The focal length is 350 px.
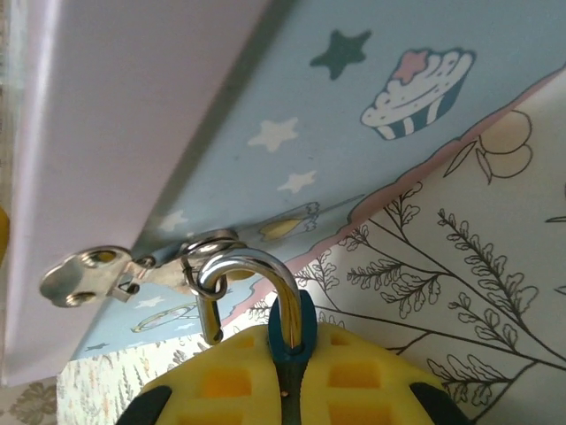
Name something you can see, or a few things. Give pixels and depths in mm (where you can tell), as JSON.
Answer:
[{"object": "silver hasp", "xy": [87, 276]}, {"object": "bluish-green padlock", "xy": [290, 328], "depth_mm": 80}]

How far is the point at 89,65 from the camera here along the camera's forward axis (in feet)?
0.12

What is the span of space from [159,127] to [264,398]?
5.2cm

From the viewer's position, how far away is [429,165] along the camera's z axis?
0.08m

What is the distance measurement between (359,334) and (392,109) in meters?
0.06

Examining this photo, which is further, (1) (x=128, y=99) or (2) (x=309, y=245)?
(2) (x=309, y=245)

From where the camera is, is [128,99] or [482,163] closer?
[128,99]

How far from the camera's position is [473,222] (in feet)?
0.23

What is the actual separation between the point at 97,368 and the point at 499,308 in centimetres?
36.5

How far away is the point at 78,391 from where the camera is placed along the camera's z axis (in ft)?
1.31

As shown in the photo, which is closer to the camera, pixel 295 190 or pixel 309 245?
pixel 295 190

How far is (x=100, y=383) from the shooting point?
12.46 inches

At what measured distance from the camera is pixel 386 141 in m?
0.07

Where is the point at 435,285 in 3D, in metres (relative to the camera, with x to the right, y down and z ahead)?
(0.034, 0.017, 0.077)

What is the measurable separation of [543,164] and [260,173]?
0.170 feet

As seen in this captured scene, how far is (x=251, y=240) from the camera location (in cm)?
8.5

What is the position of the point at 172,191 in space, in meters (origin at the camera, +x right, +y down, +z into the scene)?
(-0.020, -0.004, 0.060)

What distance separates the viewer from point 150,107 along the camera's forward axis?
45mm
